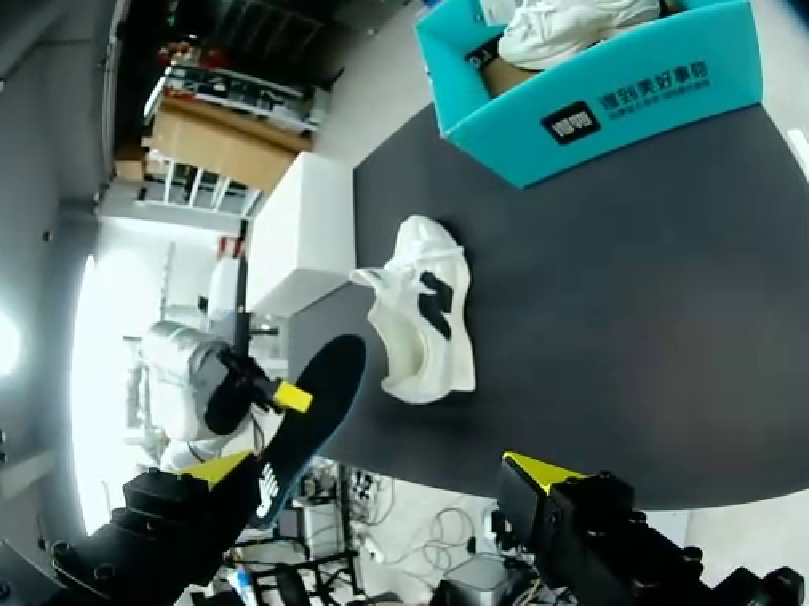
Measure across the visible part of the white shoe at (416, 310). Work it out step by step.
True size ≈ 13.8 cm
Edge pixels: (372, 324), (465, 296)
Size in pixels = √((465 - 372)² + (324 - 296)²) = 97 px
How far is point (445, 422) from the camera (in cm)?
49.3
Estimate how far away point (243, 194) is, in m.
4.500
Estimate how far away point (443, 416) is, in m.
0.496
